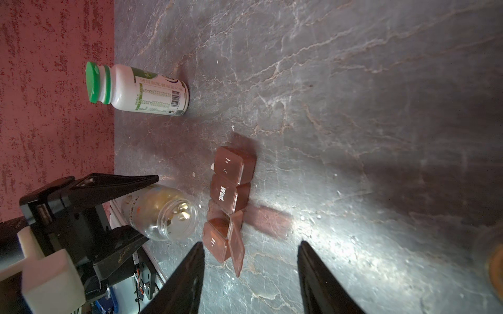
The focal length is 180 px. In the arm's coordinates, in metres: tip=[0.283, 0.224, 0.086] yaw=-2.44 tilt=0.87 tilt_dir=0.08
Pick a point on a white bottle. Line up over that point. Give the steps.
White bottle: pixel (137, 90)
Going straight down, the gripper lands at: (307, 216)
Gap right in the image ≈ -0.172 m
Gap up in the image ≈ 0.118 m
Image right, in the arm's axes = (cos(yaw), sin(yaw)) = (cos(-2.44), sin(-2.44)) = (-0.764, -0.645)
Image up, in the arm's axes = (-sin(yaw), cos(yaw)) = (0.645, -0.764)
Move = gap right × image right + gap up × image up = -0.172 × (-0.764, -0.645) + 0.118 × (0.645, -0.764) = (0.208, 0.021) m
New position = tip + move = (0.283, 0.224) + (0.208, 0.021) = (0.491, 0.245) m
Distance to move = √(0.208² + 0.021²) = 0.209 m
Lined up already (within 0.02 m)? 0.209 ≥ 0.02, so no
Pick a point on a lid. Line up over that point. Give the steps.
Lid: pixel (236, 245)
Going straight down, the gripper lands at: (307, 216)
Gap right in the image ≈ -0.049 m
Gap up in the image ≈ -0.028 m
Image right, in the arm's axes = (cos(yaw), sin(yaw)) = (cos(-2.44), sin(-2.44)) = (-0.764, -0.645)
Image up, in the arm's axes = (-sin(yaw), cos(yaw)) = (0.645, -0.764)
Move = gap right × image right + gap up × image up = -0.049 × (-0.764, -0.645) + (-0.028) × (0.645, -0.764) = (0.019, 0.053) m
New position = tip + move = (0.283, 0.224) + (0.019, 0.053) = (0.302, 0.277) m
Distance to move = √(0.019² + 0.053²) = 0.056 m
Lined up already (within 0.02 m)? 0.056 ≥ 0.02, so no
